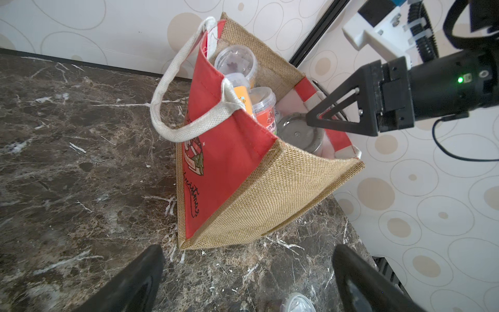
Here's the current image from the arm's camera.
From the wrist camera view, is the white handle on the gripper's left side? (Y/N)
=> Y
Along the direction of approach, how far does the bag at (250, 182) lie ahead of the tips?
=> 78 mm
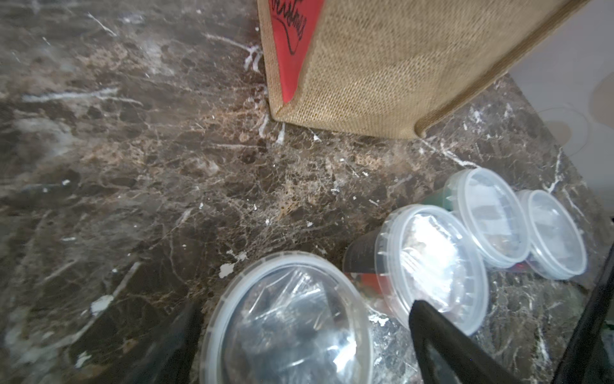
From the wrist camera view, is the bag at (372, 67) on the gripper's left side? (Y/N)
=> N
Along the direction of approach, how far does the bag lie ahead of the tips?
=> 108 mm
